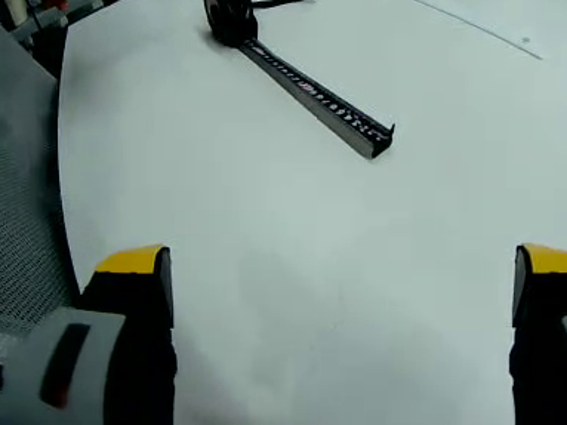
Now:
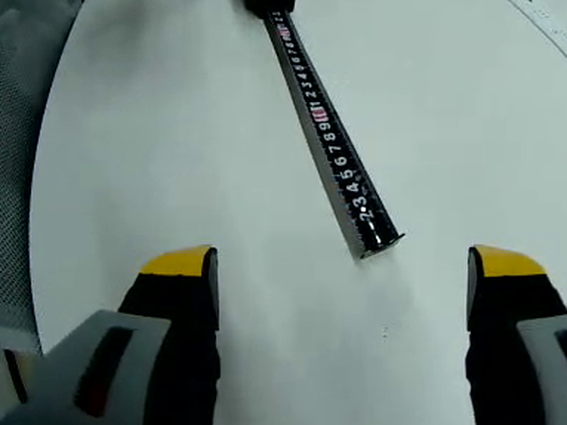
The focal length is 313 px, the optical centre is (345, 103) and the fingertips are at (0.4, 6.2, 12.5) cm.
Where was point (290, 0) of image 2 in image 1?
[255, 31]
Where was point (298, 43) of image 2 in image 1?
[277, 58]
